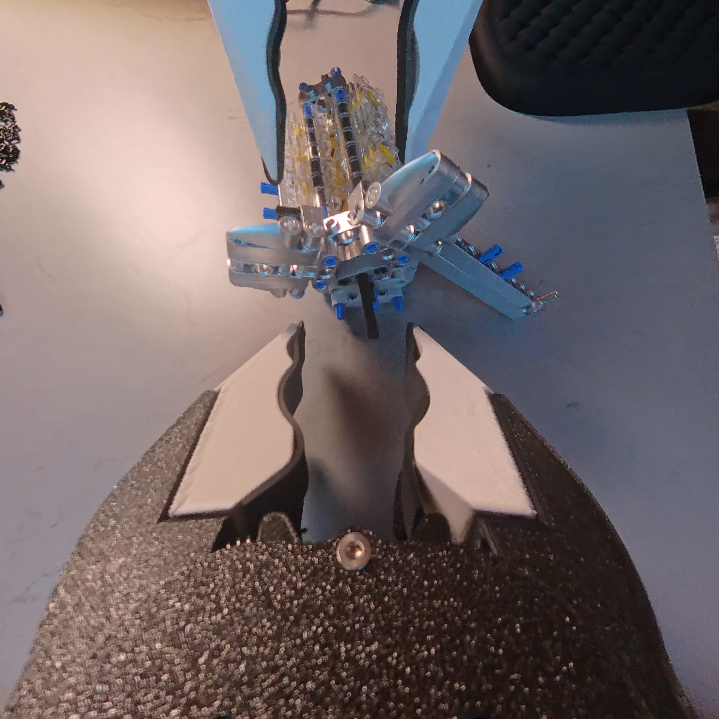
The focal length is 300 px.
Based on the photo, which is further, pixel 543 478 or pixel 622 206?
pixel 622 206

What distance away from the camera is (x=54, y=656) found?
43 mm

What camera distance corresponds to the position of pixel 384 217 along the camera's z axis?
0.10 m

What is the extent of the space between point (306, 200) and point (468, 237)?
108mm

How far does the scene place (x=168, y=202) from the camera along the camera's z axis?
0.20 m

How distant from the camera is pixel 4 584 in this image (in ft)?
0.45

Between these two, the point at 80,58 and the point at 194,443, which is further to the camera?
the point at 80,58

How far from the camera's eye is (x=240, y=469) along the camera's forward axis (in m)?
0.07

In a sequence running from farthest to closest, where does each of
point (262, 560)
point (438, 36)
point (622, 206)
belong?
point (622, 206), point (438, 36), point (262, 560)

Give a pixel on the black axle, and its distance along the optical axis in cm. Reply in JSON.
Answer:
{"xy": [369, 311], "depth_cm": 13.3}

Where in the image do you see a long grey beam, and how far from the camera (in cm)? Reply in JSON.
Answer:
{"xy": [478, 282], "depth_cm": 13.8}

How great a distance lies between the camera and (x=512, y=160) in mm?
203

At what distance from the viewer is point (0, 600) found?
0.445ft

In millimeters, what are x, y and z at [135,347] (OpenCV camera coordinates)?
(-125, -7, 169)

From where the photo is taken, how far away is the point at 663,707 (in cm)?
4.0

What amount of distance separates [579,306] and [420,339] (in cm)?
11.6

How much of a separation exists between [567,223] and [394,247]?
14.9 centimetres

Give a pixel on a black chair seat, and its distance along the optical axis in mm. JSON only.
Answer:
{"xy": [599, 50], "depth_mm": 201}

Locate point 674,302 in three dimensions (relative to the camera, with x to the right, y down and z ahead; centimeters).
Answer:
(18.0, -3.3, 17.2)

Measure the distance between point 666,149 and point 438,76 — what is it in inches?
8.19
